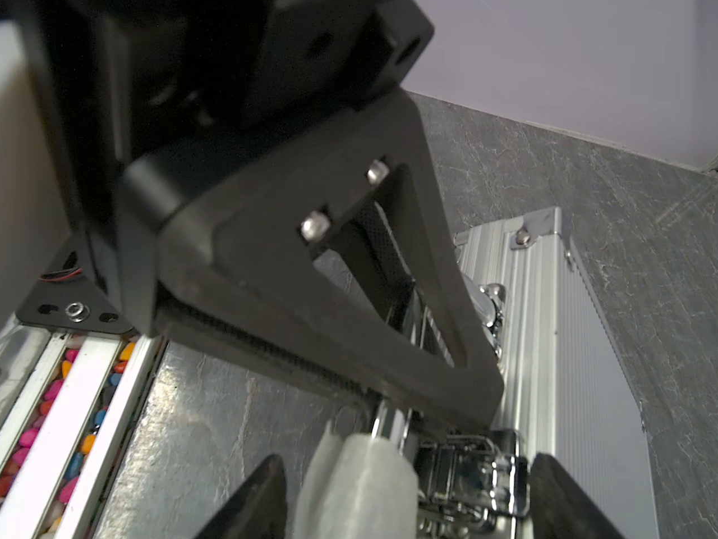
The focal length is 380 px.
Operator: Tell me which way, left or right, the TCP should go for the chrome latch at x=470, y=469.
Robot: right
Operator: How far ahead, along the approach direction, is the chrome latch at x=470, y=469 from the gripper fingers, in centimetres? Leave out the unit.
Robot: 0.5
